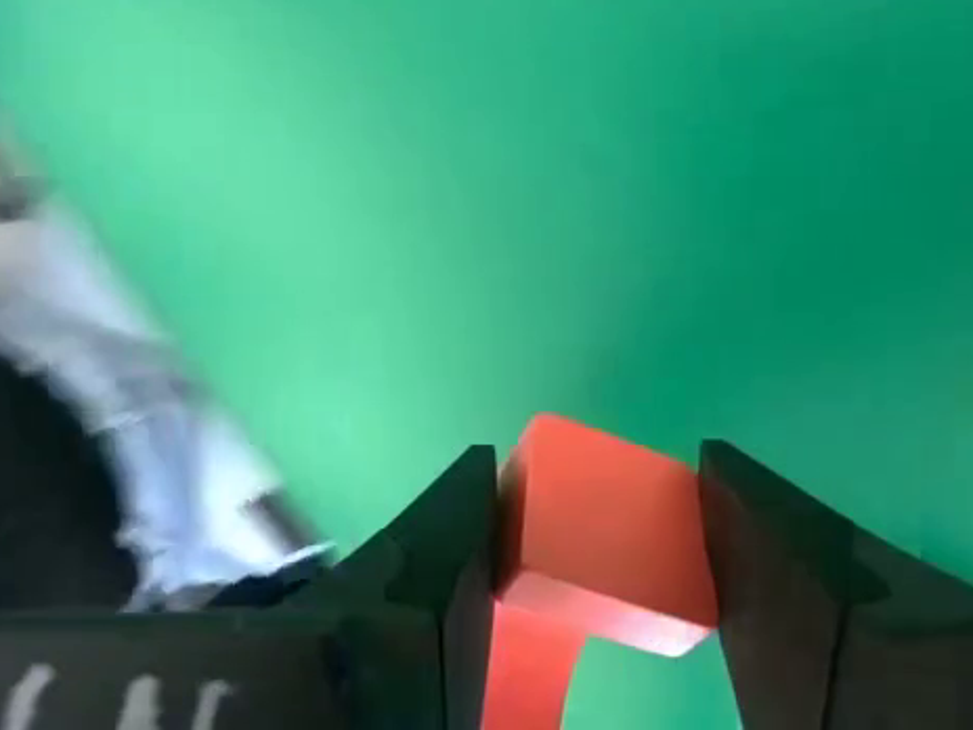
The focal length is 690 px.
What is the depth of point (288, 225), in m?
0.177
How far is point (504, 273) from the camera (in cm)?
15.1
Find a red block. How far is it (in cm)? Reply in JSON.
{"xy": [604, 561], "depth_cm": 9.1}
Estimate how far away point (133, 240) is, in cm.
21.3
